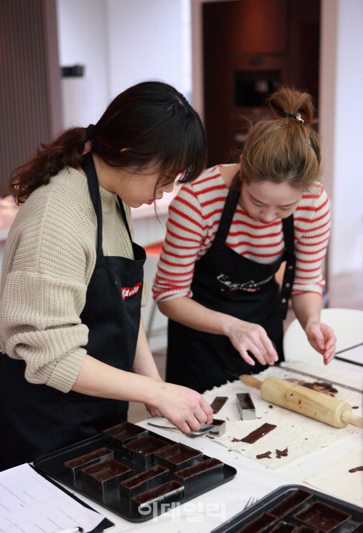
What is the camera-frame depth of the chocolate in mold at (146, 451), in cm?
100.0
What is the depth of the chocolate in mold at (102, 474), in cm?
91.0
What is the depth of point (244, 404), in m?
1.208
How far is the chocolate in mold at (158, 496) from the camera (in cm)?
85.6
